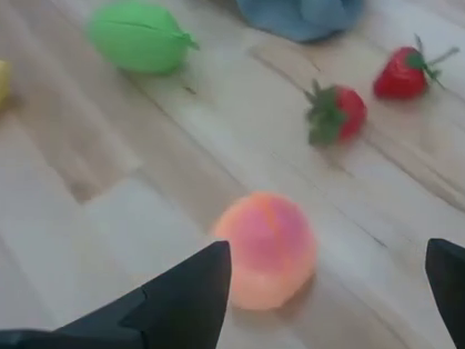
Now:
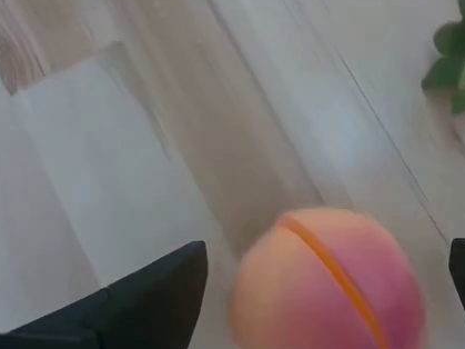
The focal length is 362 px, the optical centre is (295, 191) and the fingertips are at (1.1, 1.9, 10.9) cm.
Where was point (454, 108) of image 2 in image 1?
[325, 146]
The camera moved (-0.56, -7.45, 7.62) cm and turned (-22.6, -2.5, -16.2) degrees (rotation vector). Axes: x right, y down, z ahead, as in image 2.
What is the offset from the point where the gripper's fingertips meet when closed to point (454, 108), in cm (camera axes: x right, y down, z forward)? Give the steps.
In image 1: (325, 146)
Lens distortion: small
Corrected for the turn = (325, 146) rotated by (22.6, 2.5, 16.2) degrees = (381, 1)
Parallax in y = 1 - 108 = -107 px
Pixels from centre = 1 - 191 = -190 px
Depth = (focal length * move down - pixels from centre * move ahead) / parallax = (362 * (-7.45) - (-190) * 7.62) / (-107) = (-2696.9 - (-1447.8)) / (-107) = -1249.1 / (-107) = 11.7 cm
Right of the camera = (x - centre x) * depth / focal length = (454 - 295) * 11.7 / 362 = 5.1 cm
Down from the camera = (y - centre y) * depth / focal length = (108 - 191) * 11.7 / 362 = -2.7 cm
Offset = (right, down, depth) - fingertips = (5.1, -2.7, 11.7) - (1.1, 1.9, 10.9) = (4.0, -4.6, 0.8) cm
Between the fingers? no
